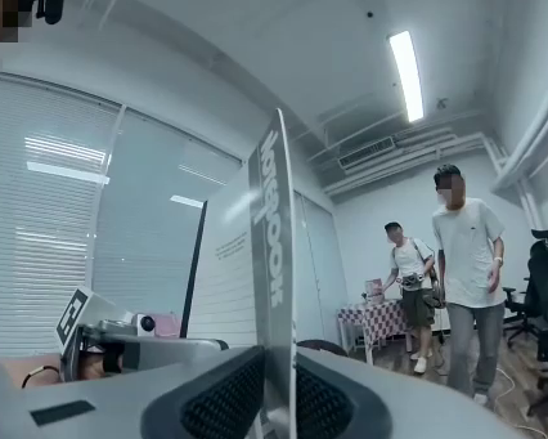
<question>Estimate the camera's range to pixel (351, 353). In m, please. No need to be exact. Just the number.</question>
<answer>2.3</answer>
<question>Tell me how far into the scene pixel (420, 286) sits, measured from the camera. In m, please. No need to be exact. Just the number.</question>
<answer>1.7</answer>
<question>How far from the camera would you say pixel (340, 175) is, in m? No need to be exact. Just the number.</question>
<answer>3.4</answer>
<question>What's the z-distance of pixel (218, 86) from the camera, in m? No need to be exact. Just the number.</question>
<answer>2.0</answer>
<question>Distance to pixel (350, 249) exceeds distance to pixel (225, 88) by how much, in m? No need to be exact. Just the number.</question>
<answer>1.1</answer>
<question>Tell me how far into the scene pixel (429, 124) sits, measured from the camera. In m, please. No need to be exact. Just the number.</question>
<answer>2.4</answer>
